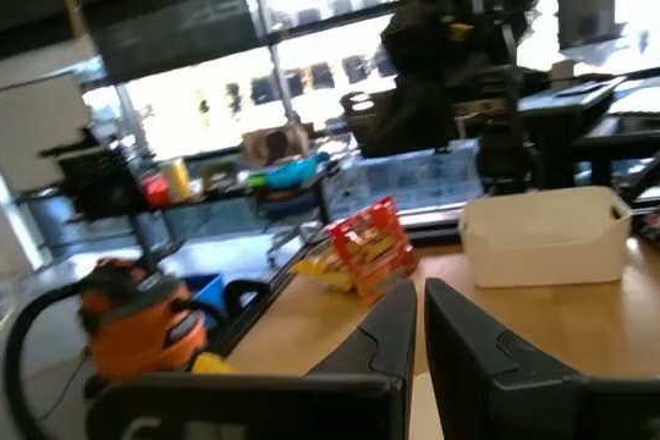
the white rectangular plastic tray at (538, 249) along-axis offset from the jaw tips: 33 cm
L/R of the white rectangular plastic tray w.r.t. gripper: right
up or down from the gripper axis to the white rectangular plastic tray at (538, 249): down
